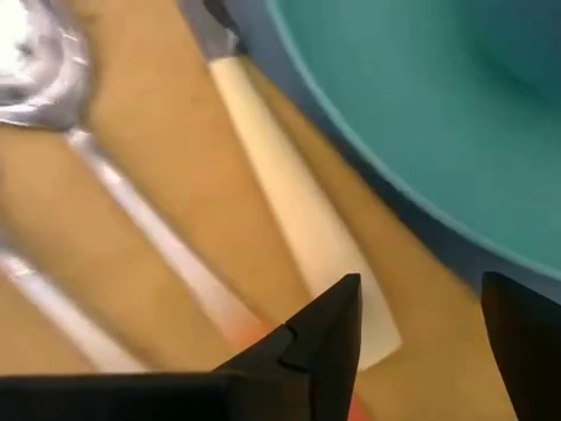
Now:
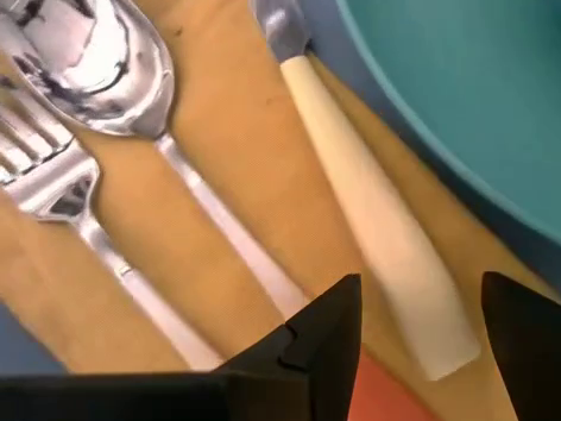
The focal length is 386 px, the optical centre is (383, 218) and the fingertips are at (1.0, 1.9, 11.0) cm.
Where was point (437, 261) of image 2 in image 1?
[361, 257]
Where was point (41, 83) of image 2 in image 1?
out of view
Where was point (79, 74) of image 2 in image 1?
out of view
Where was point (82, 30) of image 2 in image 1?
out of view
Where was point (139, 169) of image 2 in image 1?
[43, 162]
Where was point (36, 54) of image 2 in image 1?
out of view
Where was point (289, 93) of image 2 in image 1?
[218, 92]
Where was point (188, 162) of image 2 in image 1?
[104, 157]
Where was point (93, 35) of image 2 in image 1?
out of view
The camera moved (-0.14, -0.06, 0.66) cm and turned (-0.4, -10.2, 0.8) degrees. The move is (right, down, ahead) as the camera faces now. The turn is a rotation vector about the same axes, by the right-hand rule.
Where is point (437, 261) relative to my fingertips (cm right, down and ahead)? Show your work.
Same point in image 1: (361, 257)
Lens distortion: small
Without the rotation = (361, 257) rotated by (0.4, 10.2, -0.8) degrees = (430, 254)
Disparity in x = 430 - 437 = -7 px, too small to triangulate
Estimated depth: about 10.8 cm
Right of the camera = (x - centre x) * depth / focal length = (437 - 383) * 10.8 / 386 = 1.5 cm
Down from the camera = (y - centre y) * depth / focal length = (261 - 218) * 10.8 / 386 = 1.2 cm
From the fingertips = (right, down, depth) - fingertips = (1.5, 1.2, 10.8) - (1.0, 1.9, 11.0) = (0.5, -0.7, -0.2) cm
Between the fingers? yes
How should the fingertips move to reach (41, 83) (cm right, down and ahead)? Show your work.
Same point in image 1: out of view, so can't triangulate
Estimated depth: about 11.6 cm
Right of the camera = (x - centre x) * depth / focal length = (41 - 383) * 11.6 / 386 = -10.3 cm
Down from the camera = (y - centre y) * depth / focal length = (83 - 218) * 11.6 / 386 = -4.1 cm
From the fingertips = (right, down, depth) - fingertips = (-10.3, -4.1, 11.6) - (1.0, 1.9, 11.0) = (-11.3, -6.0, 0.6) cm
Between the fingers? no
